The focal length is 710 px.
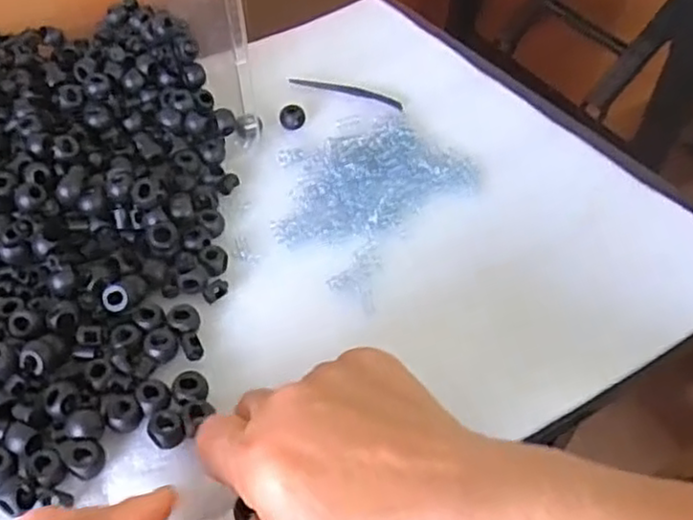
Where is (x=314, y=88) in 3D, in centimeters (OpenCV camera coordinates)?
(-2.4, -12.8, 52.3)

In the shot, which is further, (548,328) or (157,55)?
(157,55)

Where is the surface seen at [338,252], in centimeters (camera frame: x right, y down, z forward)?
(-0.5, -0.5, 41.3)

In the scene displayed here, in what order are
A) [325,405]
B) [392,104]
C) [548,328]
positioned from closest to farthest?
[325,405], [548,328], [392,104]

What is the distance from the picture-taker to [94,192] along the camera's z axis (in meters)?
0.40

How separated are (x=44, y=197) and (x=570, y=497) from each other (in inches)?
12.28

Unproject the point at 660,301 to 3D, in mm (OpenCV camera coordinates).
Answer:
(168, 22, 397)

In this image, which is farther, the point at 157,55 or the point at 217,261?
the point at 157,55

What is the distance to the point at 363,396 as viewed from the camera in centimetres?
26.1

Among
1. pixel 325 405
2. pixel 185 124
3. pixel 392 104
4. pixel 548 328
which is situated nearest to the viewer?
pixel 325 405

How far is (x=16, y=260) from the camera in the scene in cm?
38.4

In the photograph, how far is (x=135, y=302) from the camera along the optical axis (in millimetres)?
371

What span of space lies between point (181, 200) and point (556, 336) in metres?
0.22

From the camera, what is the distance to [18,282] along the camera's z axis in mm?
380

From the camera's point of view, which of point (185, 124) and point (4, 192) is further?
point (185, 124)

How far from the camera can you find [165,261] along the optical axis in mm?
390

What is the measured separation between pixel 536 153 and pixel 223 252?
21.5 centimetres

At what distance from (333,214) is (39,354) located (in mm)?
187

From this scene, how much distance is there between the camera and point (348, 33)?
0.57m

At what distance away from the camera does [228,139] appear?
45.9 centimetres

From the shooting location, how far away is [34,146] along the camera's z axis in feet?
1.37

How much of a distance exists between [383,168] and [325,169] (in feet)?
0.12

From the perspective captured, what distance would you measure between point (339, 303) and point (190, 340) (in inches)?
3.32
